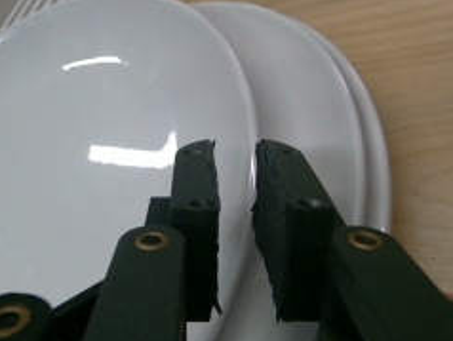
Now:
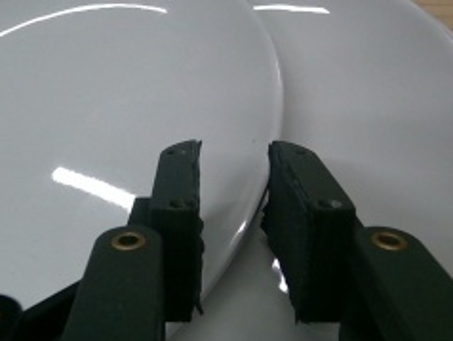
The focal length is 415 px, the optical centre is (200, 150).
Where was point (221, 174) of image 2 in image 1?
hidden
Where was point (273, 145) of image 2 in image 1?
on the gripper
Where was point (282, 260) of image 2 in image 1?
on the gripper
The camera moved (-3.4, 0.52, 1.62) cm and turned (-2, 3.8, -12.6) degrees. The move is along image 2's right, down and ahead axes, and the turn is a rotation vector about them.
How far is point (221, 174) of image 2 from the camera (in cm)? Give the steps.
In image 1: hidden, so can't triangulate
Depth by eye ≈ 11.8 cm
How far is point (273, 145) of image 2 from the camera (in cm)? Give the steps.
In image 1: it moves with the camera, so can't triangulate
Depth by eye ≈ 9.7 cm
